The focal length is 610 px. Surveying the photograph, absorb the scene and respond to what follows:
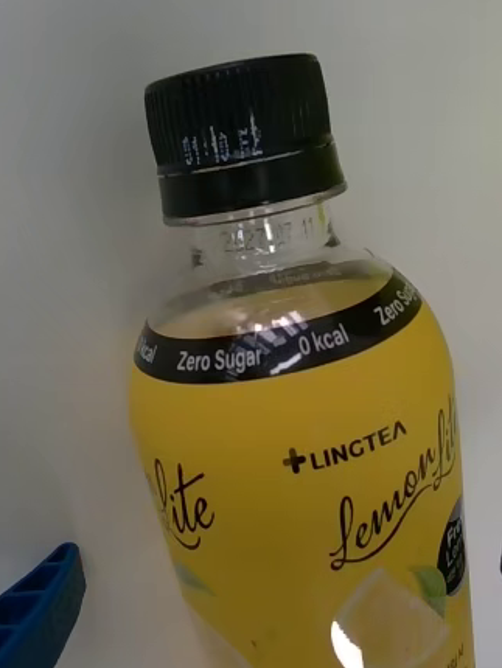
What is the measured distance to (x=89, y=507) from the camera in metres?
0.14

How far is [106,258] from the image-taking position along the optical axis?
0.433ft

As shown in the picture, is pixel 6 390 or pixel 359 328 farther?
pixel 6 390

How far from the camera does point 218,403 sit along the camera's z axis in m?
0.09

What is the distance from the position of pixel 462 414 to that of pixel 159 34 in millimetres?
148

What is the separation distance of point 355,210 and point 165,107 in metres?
0.08

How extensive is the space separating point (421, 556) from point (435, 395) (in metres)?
0.03

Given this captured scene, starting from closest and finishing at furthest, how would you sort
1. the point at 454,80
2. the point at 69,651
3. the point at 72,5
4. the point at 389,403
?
the point at 389,403 < the point at 72,5 < the point at 69,651 < the point at 454,80

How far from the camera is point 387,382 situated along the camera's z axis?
9.5cm

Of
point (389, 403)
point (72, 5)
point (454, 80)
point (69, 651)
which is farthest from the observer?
point (454, 80)

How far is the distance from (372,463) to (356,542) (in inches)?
0.56

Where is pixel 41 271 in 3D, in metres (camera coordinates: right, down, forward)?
(-0.042, -0.012, 0.126)

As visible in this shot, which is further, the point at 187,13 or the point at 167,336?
the point at 187,13

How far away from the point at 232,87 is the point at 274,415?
49mm

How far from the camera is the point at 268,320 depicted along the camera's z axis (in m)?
0.10

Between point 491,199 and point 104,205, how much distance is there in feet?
0.41

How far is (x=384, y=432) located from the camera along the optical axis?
0.309ft

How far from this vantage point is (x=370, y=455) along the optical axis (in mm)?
94

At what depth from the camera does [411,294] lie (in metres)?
0.11

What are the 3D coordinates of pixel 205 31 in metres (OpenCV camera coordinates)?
(-0.010, -0.065, 0.135)

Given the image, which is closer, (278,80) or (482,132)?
(278,80)

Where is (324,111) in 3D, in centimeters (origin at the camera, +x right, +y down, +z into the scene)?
(1.2, -3.7, 10.2)

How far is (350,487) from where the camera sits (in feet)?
0.31
